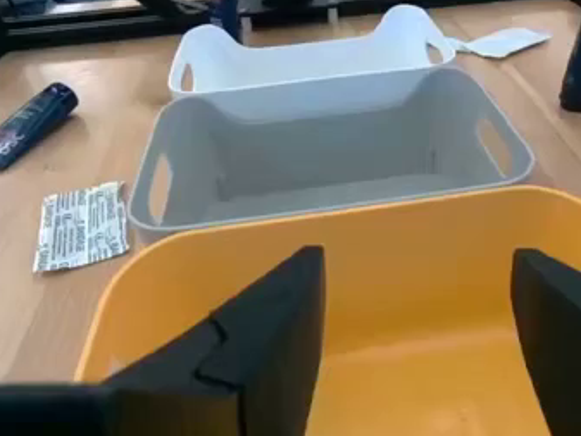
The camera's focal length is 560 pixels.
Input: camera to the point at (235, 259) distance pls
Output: Approximately 9.9 inches.
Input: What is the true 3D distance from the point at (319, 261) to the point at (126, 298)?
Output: Approximately 6.2 inches.
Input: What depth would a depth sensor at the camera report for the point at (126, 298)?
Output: Approximately 9.5 inches.
